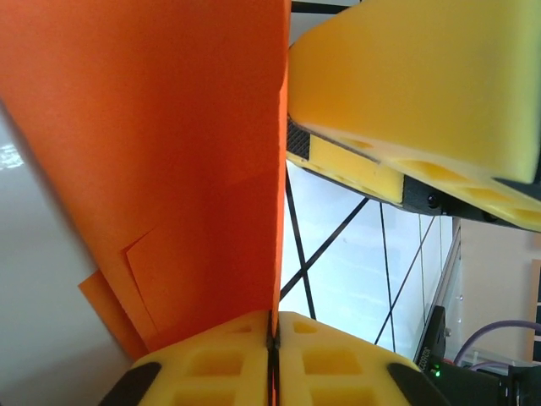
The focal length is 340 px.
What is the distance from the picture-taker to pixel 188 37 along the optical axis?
78 mm

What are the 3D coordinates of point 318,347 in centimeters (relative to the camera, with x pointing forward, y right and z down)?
(7.0, 1.0, 3.0)

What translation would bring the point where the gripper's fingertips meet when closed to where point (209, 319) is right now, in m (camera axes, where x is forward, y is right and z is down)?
(0.000, -0.018, -0.002)

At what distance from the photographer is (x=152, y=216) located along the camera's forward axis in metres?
0.08

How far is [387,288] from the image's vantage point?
0.24 metres

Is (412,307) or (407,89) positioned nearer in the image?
(407,89)

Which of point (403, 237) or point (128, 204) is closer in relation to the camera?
point (128, 204)

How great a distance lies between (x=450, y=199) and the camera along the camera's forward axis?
0.406 feet

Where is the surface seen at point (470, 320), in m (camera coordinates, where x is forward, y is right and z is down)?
(0.622, 0.379, 0.216)

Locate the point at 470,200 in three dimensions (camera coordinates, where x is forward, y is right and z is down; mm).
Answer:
(70, 42, -1)

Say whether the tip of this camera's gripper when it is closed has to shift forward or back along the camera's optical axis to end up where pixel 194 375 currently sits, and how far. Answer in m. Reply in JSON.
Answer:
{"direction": "back", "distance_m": 0.033}

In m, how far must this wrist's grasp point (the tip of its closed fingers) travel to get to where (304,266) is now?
0.05

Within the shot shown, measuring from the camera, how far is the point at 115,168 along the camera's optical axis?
7.3 cm

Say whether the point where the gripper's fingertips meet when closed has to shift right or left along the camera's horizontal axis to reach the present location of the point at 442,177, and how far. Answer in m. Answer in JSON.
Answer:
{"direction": "right", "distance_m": 0.032}

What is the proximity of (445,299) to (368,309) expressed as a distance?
307mm

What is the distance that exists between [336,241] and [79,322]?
0.403 ft

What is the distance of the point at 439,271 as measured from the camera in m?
0.42

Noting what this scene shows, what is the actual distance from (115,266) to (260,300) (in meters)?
0.04

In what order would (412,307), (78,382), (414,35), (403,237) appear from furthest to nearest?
(412,307) → (403,237) → (78,382) → (414,35)

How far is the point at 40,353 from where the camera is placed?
0.207 feet

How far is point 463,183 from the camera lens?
59 mm

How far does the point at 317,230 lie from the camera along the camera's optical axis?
15.0 cm

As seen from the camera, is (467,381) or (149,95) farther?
(467,381)

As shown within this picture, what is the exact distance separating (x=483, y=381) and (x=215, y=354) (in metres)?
0.34

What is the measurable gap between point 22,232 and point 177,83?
0.149ft

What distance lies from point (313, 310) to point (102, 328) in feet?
0.32

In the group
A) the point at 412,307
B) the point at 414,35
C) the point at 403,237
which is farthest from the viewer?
the point at 412,307
